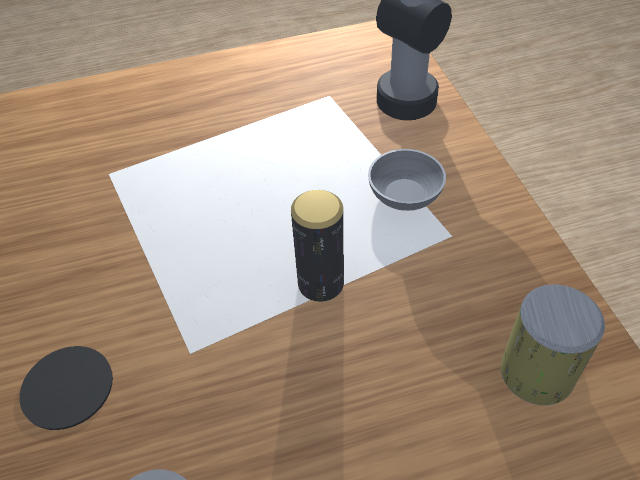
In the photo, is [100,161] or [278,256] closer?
[278,256]

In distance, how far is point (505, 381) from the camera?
665 millimetres

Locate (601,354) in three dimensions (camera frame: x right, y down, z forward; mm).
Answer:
(296, 120, 689)

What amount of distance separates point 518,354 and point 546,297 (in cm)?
6.1

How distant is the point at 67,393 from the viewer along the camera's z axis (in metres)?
0.675

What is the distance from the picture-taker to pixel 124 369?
0.696m

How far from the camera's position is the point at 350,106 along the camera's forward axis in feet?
3.168

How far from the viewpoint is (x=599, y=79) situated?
8.143 ft

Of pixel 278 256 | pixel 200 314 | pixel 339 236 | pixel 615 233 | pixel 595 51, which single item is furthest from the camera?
pixel 595 51

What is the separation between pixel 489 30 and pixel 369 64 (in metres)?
1.891

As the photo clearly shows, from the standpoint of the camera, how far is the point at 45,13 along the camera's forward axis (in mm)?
2909

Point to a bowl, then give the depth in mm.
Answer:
[406, 179], 859 mm

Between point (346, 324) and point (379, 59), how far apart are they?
0.498 metres

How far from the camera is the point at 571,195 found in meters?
2.102

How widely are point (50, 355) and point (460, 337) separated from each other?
0.442 meters

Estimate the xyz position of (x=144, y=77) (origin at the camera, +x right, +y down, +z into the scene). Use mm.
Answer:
(-275, -255, 1028)

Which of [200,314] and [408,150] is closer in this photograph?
[200,314]

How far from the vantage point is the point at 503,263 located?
770 millimetres

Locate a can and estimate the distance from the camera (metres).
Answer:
(318, 244), 0.661 metres
